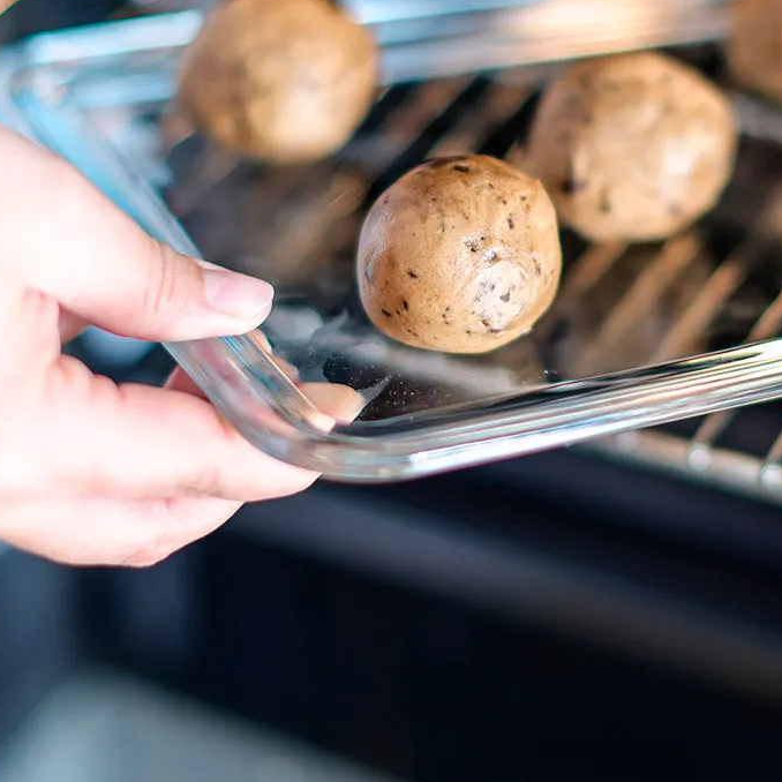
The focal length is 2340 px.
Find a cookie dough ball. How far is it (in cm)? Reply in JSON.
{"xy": [632, 145], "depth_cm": 51.9}
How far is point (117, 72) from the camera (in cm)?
56.3
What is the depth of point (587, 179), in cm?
51.8
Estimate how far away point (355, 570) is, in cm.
58.3
